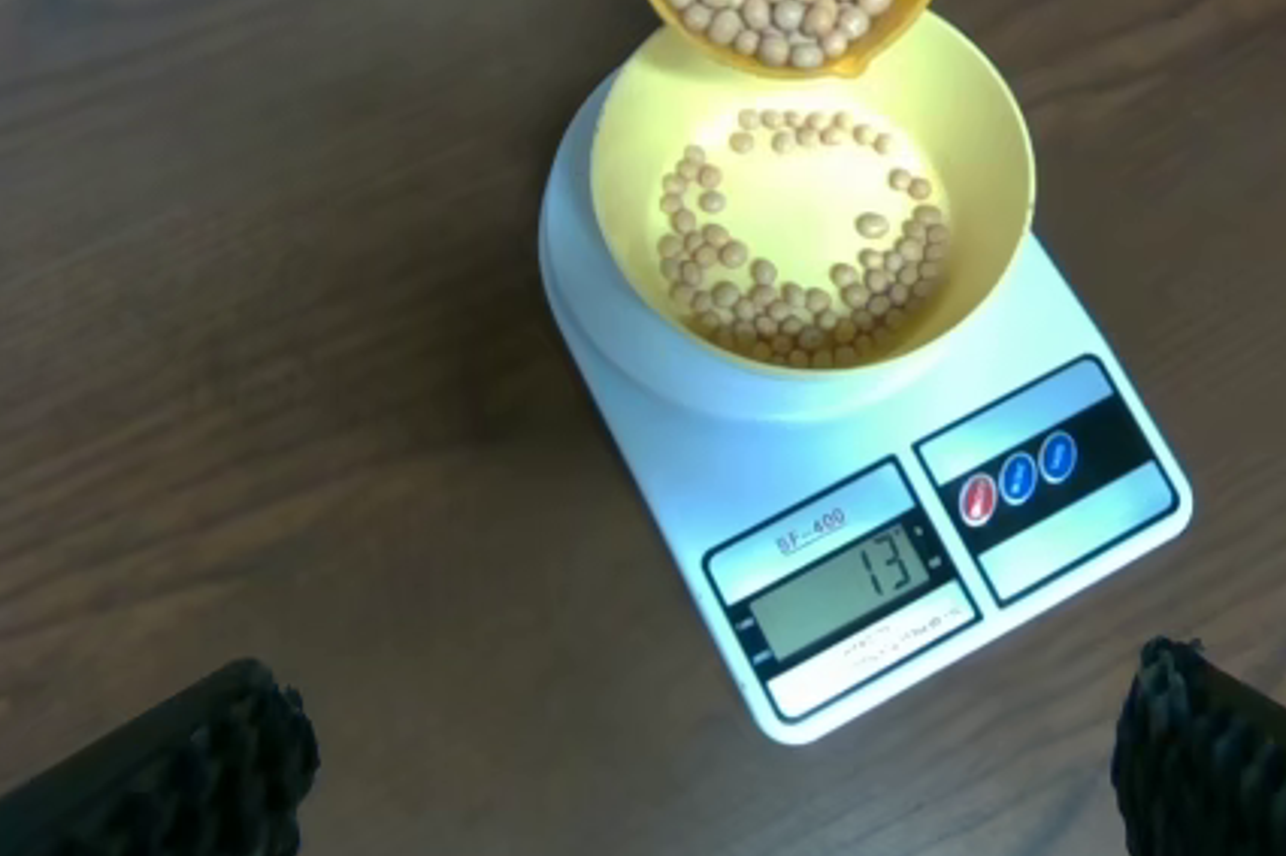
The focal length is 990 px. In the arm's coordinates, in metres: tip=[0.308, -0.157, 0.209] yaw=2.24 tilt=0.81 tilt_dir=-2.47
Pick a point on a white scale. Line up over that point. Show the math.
White scale: pixel (894, 509)
Where the gripper would land: (710, 730)
Gap right in the picture ≈ 0.055 m
Gap up in the picture ≈ 0.063 m
Picture right, in the arm's axes = (cos(yaw), sin(yaw)) = (cos(2.24), sin(2.24)) = (-0.620, 0.784)
Picture up, in the arm's axes = (-sin(yaw), cos(yaw)) = (-0.784, -0.620)
Move = gap right · picture right + gap up · picture up = 0.055 · (-0.620, 0.784) + 0.063 · (-0.784, -0.620) = (-0.083, 0.004) m
Goal = tip + move = (0.308, -0.157) + (-0.083, 0.004) = (0.225, -0.153) m
Length of the move = √((-0.083)² + 0.004²) = 0.083 m
Already lined up (within 0.02 m)? 0.083 ≥ 0.02, so no
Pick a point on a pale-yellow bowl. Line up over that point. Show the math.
Pale-yellow bowl: pixel (927, 95)
Where the gripper would land: (710, 730)
Gap right in the picture ≈ 0.062 m
Gap up in the picture ≈ 0.179 m
Picture right, in the arm's axes = (cos(yaw), sin(yaw)) = (cos(2.24), sin(2.24)) = (-0.620, 0.784)
Picture up, in the arm's axes = (-sin(yaw), cos(yaw)) = (-0.784, -0.620)
Move = gap right · picture right + gap up · picture up = 0.062 · (-0.620, 0.784) + 0.179 · (-0.784, -0.620) = (-0.179, -0.062) m
Goal = tip + move = (0.308, -0.157) + (-0.179, -0.062) = (0.129, -0.219) m
Length of the move = √((-0.179)² + (-0.062)²) = 0.189 m
Already lined up (within 0.02 m)? 0.189 ≥ 0.02, so no
